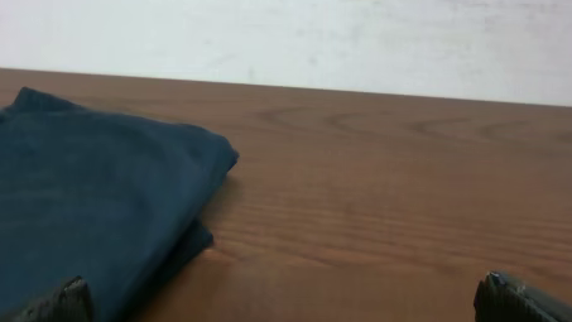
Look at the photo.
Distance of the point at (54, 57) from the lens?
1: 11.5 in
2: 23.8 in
2
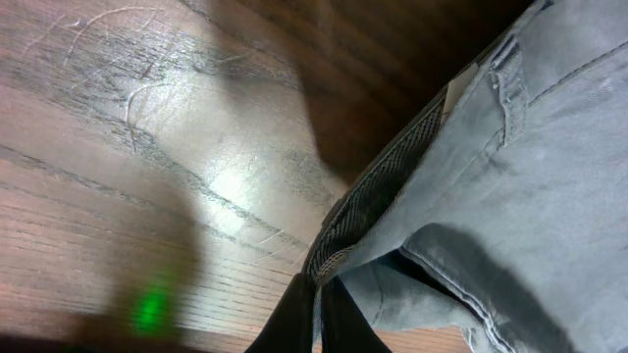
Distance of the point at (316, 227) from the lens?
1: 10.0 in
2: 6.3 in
2
